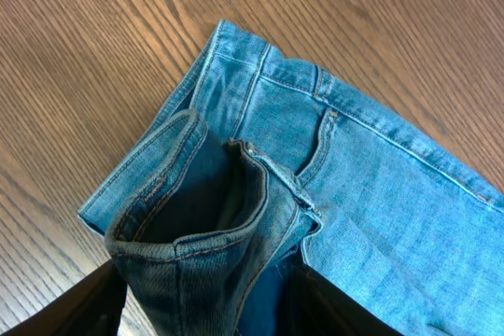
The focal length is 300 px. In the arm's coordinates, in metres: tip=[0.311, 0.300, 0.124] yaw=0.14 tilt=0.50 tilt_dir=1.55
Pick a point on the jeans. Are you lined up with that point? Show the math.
Jeans: pixel (408, 213)
Spot straight below the gripper: (194, 222)
Gap right in the image ≈ 0.161 m
Gap up in the image ≈ 0.008 m
Image right, in the arm's axes = (cos(yaw), sin(yaw)) = (cos(0.14), sin(0.14)) = (0.990, 0.140)
Image up, in the arm's axes = (-sin(yaw), cos(yaw)) = (-0.140, 0.990)
Move = gap right × image right + gap up × image up = 0.161 × (0.990, 0.140) + 0.008 × (-0.140, 0.990) = (0.158, 0.030) m
New position = tip + move = (0.311, 0.300) + (0.158, 0.030) = (0.469, 0.330) m
Distance to move = √(0.158² + 0.030²) = 0.161 m
Lined up (within 0.02 m)? 0.161 ≥ 0.02, so no
